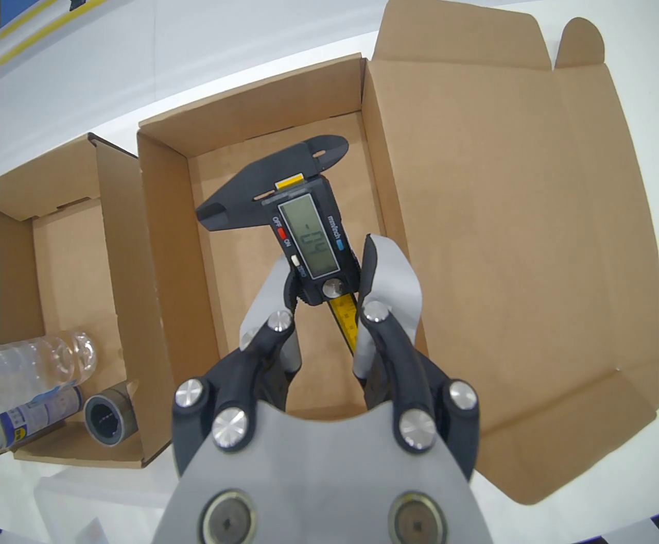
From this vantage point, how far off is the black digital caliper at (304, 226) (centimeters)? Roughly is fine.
11
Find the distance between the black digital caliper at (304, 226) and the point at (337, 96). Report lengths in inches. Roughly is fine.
7
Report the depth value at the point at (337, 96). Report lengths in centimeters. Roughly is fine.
22
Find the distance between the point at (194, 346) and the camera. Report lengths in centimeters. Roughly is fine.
24
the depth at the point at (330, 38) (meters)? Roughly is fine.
1.07
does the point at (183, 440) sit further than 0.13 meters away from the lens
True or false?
false
